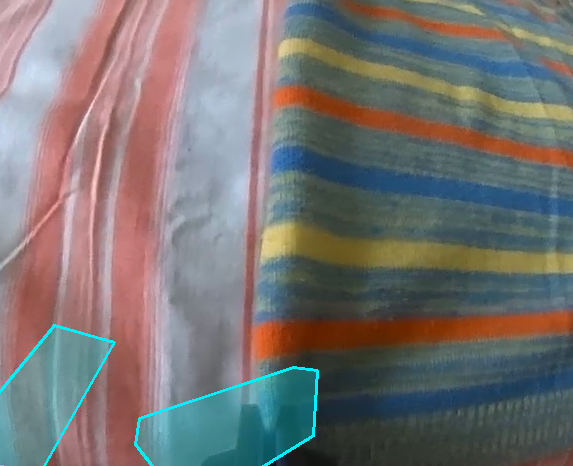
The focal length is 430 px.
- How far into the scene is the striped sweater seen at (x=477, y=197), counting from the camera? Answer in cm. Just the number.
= 15.3
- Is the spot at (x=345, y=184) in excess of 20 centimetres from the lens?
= no
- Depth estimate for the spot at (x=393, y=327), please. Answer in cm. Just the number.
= 13.2
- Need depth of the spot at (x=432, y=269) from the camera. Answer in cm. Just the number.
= 14.0
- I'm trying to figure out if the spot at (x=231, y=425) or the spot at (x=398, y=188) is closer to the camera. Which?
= spot at (x=231, y=425)
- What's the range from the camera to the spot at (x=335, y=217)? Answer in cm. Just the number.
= 13.9
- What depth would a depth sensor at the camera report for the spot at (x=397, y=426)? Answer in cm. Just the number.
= 12.2
